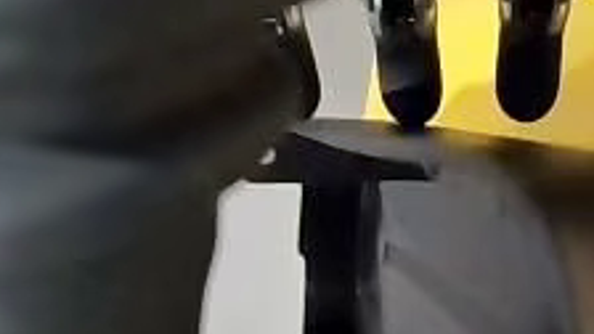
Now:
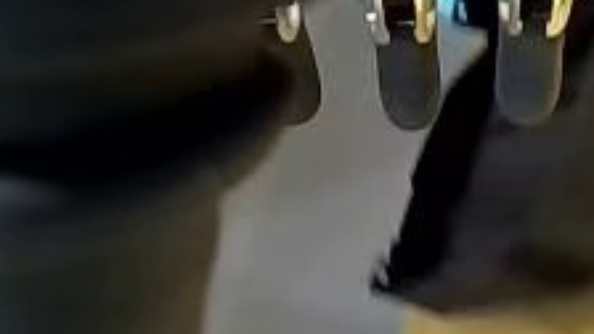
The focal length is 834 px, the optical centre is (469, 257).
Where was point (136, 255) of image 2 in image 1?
on the gripper
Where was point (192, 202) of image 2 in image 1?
on the gripper
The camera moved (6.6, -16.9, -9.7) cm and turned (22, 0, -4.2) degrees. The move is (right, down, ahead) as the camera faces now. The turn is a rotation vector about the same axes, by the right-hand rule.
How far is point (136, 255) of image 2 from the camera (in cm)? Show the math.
Same point in image 1: it moves with the camera, so can't triangulate
Estimated depth ≈ 6.0 cm
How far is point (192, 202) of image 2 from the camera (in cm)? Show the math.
Same point in image 1: it moves with the camera, so can't triangulate
Estimated depth ≈ 5.9 cm
